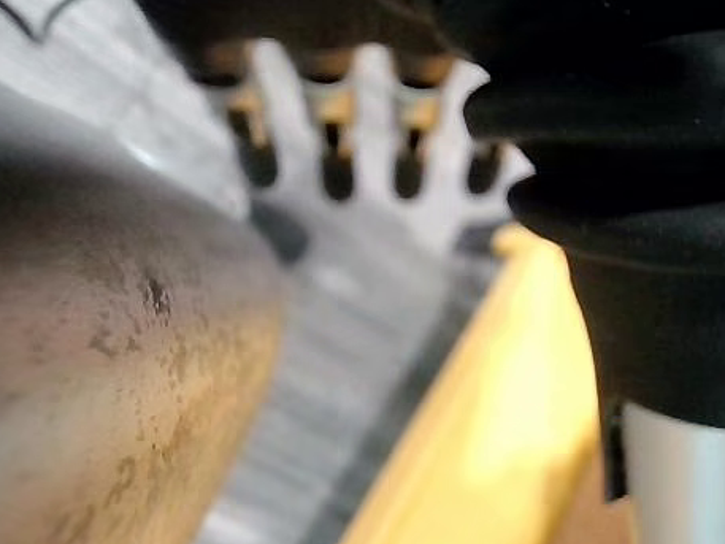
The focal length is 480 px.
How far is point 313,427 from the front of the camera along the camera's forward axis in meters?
0.564

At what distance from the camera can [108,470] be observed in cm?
9.3

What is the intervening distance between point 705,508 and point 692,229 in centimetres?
3.9

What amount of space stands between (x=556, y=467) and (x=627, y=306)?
468mm

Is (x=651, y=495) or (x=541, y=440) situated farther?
(x=541, y=440)

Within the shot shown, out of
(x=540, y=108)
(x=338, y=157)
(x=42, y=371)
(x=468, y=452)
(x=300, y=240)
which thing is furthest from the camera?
(x=300, y=240)

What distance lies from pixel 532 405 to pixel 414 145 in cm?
36.9

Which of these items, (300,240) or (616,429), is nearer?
(616,429)

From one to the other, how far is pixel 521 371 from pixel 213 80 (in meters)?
0.407

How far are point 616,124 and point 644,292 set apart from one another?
21 mm

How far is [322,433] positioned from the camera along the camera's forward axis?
0.568 metres

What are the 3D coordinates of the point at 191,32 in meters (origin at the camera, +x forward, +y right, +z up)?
(0.093, -0.033, 0.046)

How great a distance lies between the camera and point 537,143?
0.063m

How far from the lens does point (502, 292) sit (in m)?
0.478

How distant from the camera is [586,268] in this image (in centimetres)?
6.4

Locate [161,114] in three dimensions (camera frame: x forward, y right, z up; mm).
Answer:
(505, -211, 165)

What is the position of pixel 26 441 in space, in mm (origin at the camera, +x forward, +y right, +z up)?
(75, -54, -27)

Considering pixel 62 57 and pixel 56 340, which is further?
pixel 62 57

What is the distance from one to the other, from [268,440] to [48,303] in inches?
19.32

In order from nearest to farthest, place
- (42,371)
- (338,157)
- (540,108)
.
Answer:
1. (540,108)
2. (42,371)
3. (338,157)

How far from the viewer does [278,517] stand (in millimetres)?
555

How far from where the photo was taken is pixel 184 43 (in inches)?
3.78

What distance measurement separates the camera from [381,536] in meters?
0.408
